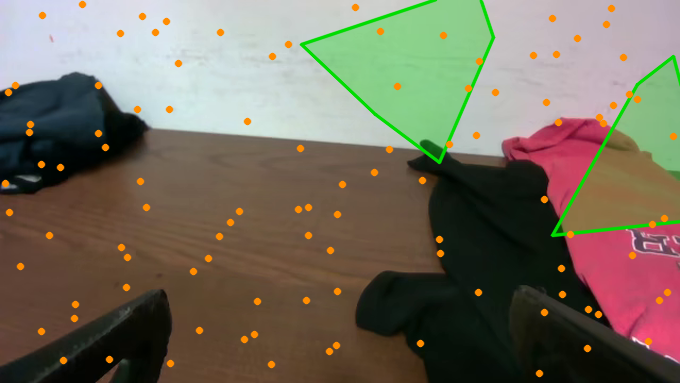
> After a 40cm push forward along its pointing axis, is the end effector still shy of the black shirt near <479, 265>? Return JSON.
{"value": false}
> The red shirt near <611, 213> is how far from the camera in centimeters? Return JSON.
{"value_cm": 40}
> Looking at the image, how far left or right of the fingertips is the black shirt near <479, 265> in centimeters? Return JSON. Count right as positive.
{"right_cm": 14}
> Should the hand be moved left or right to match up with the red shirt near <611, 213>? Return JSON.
{"value": "right"}
